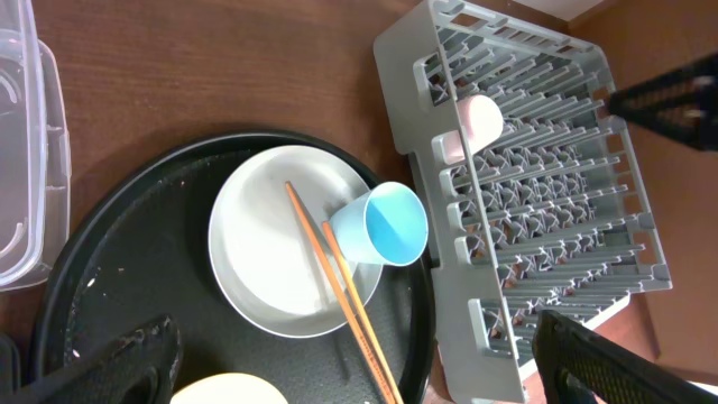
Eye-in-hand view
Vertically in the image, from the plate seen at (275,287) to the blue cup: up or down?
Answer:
up
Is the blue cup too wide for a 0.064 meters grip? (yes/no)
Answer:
yes
